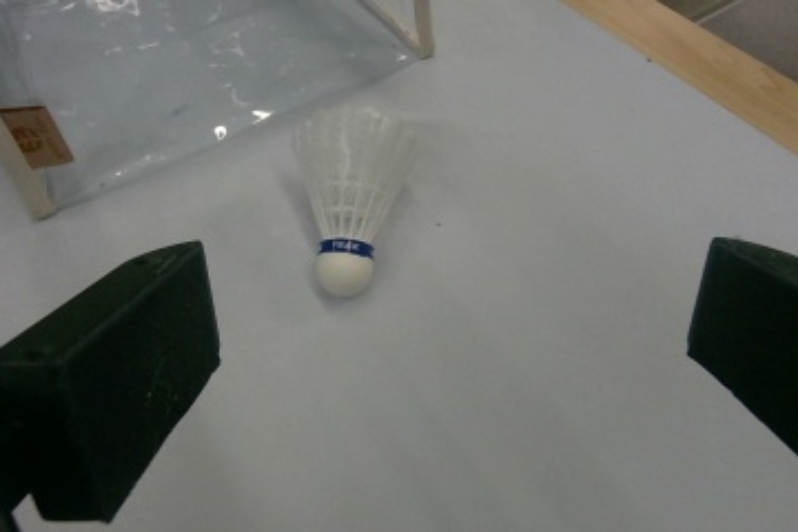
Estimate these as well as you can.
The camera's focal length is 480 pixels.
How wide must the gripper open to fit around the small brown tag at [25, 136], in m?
0.019m wide.
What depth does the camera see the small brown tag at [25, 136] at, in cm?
Its depth is about 21.5cm.
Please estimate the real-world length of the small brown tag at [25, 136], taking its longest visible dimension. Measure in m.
Around 0.028m, longest side.
